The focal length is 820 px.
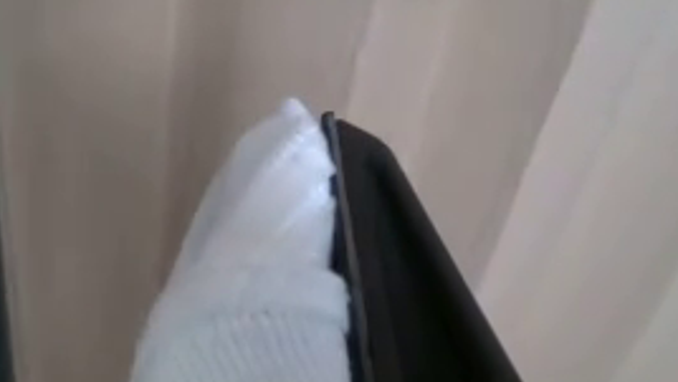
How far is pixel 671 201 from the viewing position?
0.718 m

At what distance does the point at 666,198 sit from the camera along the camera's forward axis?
2.348 feet

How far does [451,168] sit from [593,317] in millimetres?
241

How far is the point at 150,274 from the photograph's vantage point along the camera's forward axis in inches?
29.21

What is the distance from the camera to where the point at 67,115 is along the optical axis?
586 mm

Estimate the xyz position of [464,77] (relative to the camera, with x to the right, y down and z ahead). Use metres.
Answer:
(0.093, -0.085, 0.628)

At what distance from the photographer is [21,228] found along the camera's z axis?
632mm

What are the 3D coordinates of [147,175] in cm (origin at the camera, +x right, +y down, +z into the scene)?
(-15.7, -1.2, 66.6)

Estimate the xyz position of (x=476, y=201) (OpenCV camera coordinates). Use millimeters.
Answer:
(115, 9, 708)

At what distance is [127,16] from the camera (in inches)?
22.01

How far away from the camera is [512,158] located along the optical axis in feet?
2.224

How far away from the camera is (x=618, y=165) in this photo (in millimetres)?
690

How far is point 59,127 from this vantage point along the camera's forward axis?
1.936 feet
